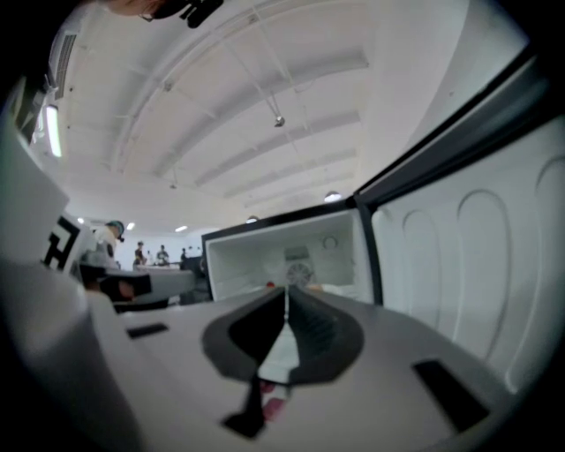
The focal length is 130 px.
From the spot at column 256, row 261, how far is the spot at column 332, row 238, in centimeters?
Roughly 29.9 cm
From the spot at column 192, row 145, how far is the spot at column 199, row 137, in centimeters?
Roughly 27.4 cm
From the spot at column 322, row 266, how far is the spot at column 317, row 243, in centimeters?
Roughly 8.0 cm
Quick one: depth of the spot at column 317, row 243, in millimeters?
Roughly 439 mm
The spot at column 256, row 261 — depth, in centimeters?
Roughly 50.7 cm
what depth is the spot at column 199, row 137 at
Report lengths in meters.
Roughly 2.209 m
